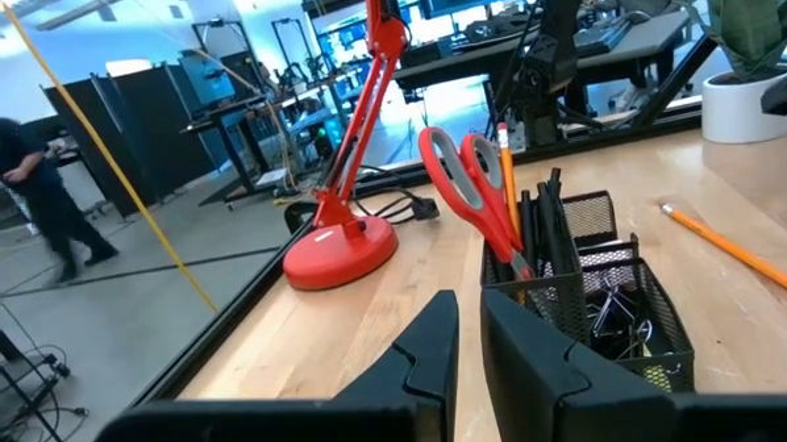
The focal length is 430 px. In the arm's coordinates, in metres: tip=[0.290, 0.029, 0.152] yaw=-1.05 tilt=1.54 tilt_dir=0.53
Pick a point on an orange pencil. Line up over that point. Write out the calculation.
Orange pencil: at (738, 251)
Where the gripper would land: below the image
Error right in the image ≈ 0.212 m
Error up in the image ≈ 0.211 m
Image right, in the arm's axes = (cos(yaw), sin(yaw)) = (cos(-1.05), sin(-1.05)) = (0.498, -0.867)
Image up, in the arm's axes = (-sin(yaw), cos(yaw)) = (0.867, 0.498)
Move = error right × image right + error up × image up = 0.212 × (0.498, -0.867) + 0.211 × (0.867, 0.498) = (0.289, -0.079) m
Target = tip + move = (0.290, 0.029) + (0.289, -0.079) = (0.579, -0.050) m
Distance to move = √(0.289² + (-0.079)²) = 0.300 m
Lined up before the move (within 0.02 m)? 0.300 ≥ 0.02, so no
